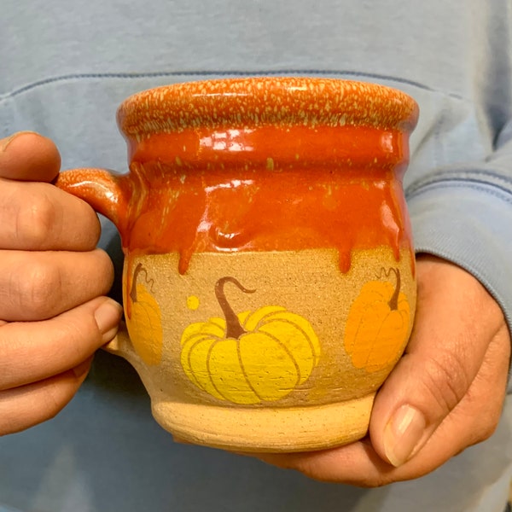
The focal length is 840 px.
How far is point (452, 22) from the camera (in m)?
0.339
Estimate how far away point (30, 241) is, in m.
0.247
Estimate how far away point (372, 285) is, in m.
0.236
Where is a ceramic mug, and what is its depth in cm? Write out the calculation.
Pixel: (261, 254)
Endpoints: (256, 78), (269, 449)
Size in the image = sqrt((269 - 256)^2 + (449 - 78)^2) = 371 px
Real size: about 10.3 cm
Depth = focal length * real size / size in the image = 840 * 10.3 / 371 = 23.3 cm
